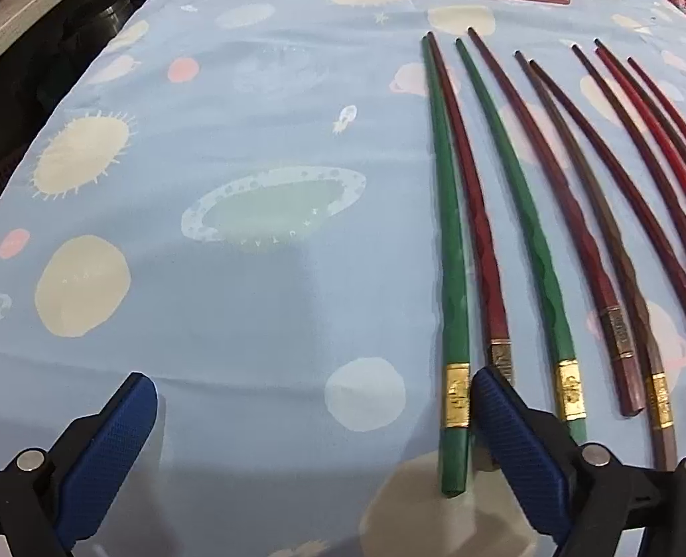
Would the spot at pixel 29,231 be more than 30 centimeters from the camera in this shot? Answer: No
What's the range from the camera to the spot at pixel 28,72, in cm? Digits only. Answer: 47.4
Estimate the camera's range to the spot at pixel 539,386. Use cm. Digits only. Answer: 11.9
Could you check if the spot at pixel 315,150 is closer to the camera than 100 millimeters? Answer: No
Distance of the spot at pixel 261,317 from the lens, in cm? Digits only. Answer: 13.5
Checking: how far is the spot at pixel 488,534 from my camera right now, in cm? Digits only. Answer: 9.8
